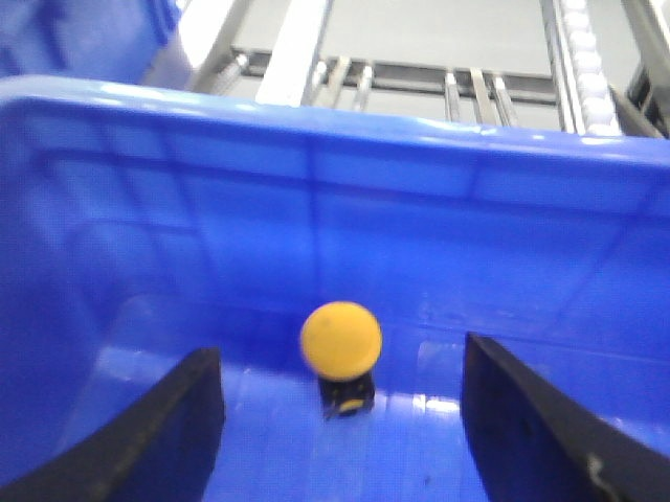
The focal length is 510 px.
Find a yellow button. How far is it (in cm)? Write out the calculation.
Position in the image: (340, 337)
Endpoints: (300, 340), (381, 340)
Apparent span = 381 − 300 = 81 px
Real span ≈ 3.7 cm
Distance from the camera = focal length × real span / apparent span = 510 × 3.7 / 81 = 23.3 cm
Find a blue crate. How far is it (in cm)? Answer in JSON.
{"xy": [175, 222], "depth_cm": 25.9}
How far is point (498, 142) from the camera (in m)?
0.194
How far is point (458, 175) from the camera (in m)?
0.205
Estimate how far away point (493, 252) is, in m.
0.240
